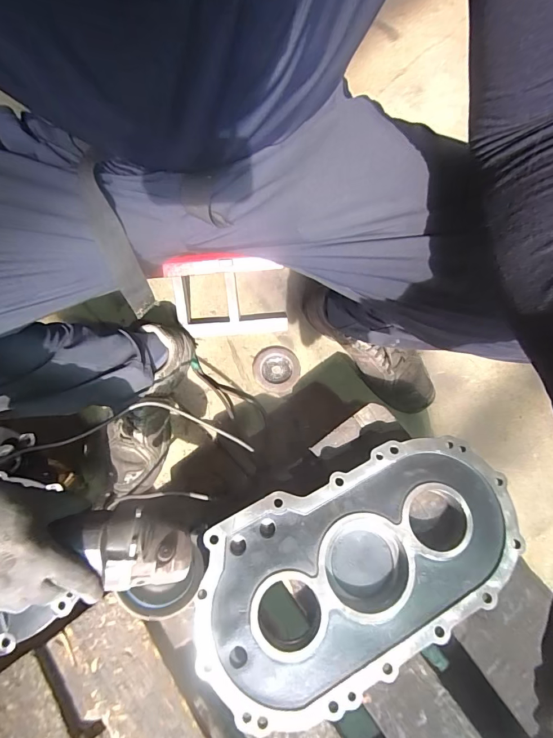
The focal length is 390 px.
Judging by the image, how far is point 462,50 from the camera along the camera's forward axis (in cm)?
98.4

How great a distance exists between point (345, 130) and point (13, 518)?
0.437 metres

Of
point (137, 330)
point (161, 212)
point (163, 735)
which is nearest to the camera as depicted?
point (161, 212)

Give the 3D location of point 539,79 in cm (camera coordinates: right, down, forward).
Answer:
(13.8, -15.2, 20.3)

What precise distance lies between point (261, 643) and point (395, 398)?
0.422 m

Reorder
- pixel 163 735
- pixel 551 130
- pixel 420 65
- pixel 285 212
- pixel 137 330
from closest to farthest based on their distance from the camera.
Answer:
pixel 551 130, pixel 285 212, pixel 163 735, pixel 137 330, pixel 420 65

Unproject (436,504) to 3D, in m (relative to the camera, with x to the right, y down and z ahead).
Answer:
(0.217, 0.184, 0.527)

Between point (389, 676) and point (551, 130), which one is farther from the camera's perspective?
point (389, 676)

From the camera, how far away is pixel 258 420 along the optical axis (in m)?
0.697

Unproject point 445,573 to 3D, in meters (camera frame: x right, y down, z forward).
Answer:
(0.202, 0.245, 0.465)

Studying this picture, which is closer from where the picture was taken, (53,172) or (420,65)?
(53,172)

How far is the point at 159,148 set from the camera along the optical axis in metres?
0.309

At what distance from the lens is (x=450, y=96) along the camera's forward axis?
961 millimetres

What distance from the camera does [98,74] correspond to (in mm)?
222

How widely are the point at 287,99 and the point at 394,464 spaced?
0.418 metres

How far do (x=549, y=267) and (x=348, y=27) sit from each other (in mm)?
182

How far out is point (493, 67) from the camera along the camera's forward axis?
211mm

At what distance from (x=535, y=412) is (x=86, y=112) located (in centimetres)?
77.1

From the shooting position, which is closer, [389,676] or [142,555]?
[142,555]

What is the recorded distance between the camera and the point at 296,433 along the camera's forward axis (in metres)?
0.698

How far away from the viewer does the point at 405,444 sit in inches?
20.17

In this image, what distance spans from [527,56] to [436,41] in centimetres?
110.2

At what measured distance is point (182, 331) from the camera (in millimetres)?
695
